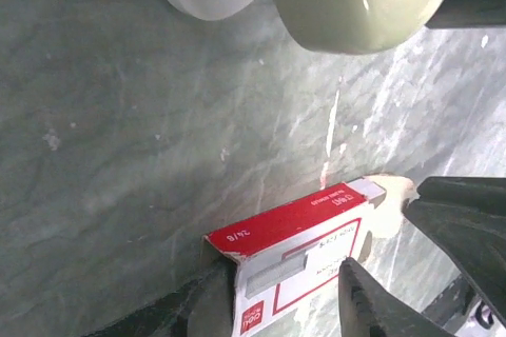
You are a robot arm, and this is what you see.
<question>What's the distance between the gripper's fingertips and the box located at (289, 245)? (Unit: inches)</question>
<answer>0.3 in.</answer>
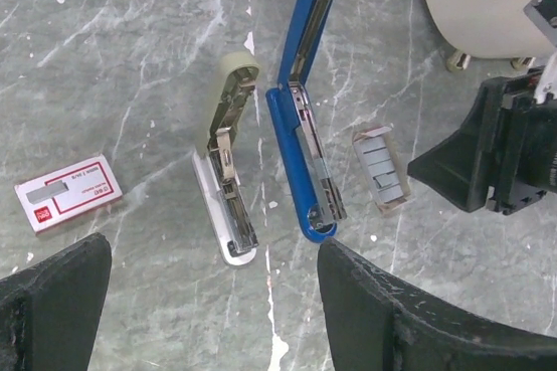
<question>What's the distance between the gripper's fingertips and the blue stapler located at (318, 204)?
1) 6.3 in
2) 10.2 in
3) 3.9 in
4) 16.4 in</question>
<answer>2) 10.2 in</answer>
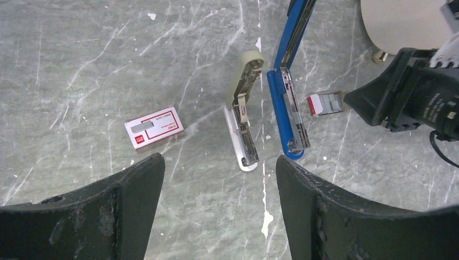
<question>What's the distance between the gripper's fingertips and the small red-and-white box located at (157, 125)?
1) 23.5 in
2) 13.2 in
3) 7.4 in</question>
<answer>3) 7.4 in</answer>
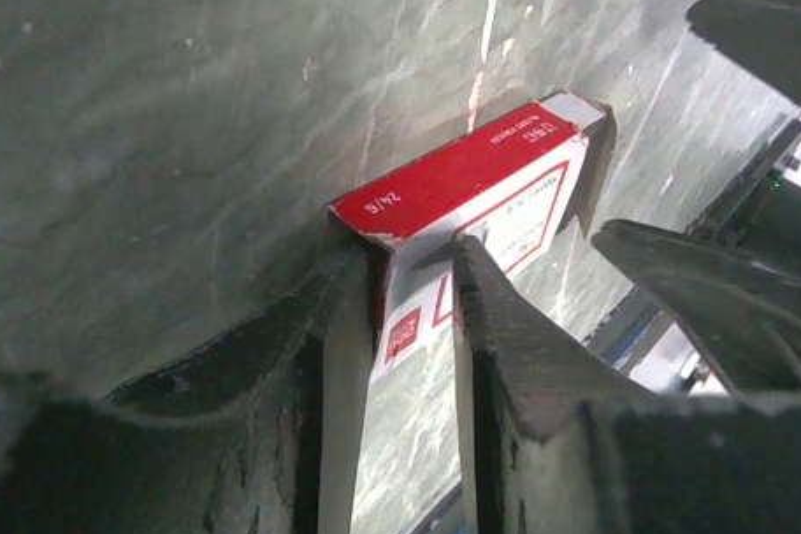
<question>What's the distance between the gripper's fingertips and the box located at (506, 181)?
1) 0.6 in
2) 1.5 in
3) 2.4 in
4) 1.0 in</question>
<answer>4) 1.0 in</answer>
